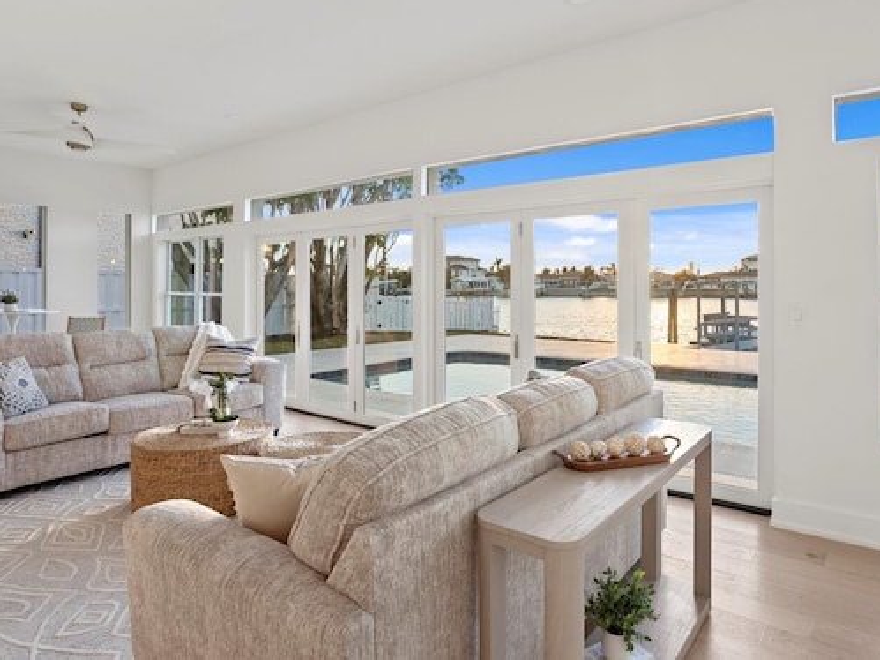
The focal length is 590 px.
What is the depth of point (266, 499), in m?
1.634
